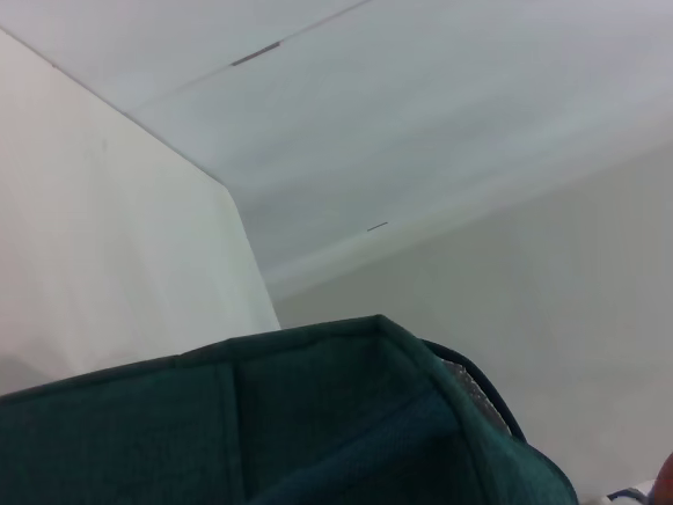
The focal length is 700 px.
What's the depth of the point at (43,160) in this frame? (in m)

Roughly 0.439 m

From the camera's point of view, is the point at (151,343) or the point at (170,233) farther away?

The point at (170,233)

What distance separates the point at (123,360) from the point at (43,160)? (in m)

Roughly 0.134 m

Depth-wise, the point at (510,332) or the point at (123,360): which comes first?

The point at (123,360)

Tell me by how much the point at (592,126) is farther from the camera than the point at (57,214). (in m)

Roughly 0.650 m

